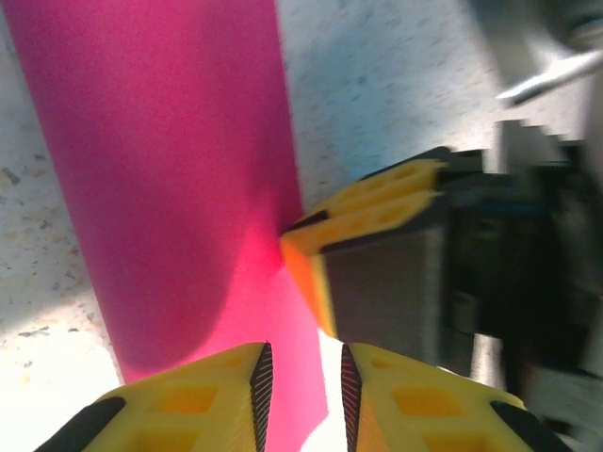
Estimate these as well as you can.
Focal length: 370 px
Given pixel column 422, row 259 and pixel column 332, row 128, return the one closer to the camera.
Between pixel column 422, row 259 and pixel column 332, row 128, the one closer to the camera is pixel column 422, row 259.
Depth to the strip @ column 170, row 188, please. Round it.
From where the picture was taken, the strip @ column 170, row 188 is about 0.11 m away.
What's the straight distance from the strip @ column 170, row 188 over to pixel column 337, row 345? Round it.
The distance of the strip @ column 170, row 188 from pixel column 337, row 345 is about 0.11 m.
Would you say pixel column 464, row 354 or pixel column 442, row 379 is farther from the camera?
Seen from the camera, of pixel column 464, row 354 and pixel column 442, row 379 the further one is pixel column 464, row 354.
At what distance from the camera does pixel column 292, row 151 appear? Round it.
From the viewpoint of this photo, pixel column 292, row 151 is 0.14 m away.
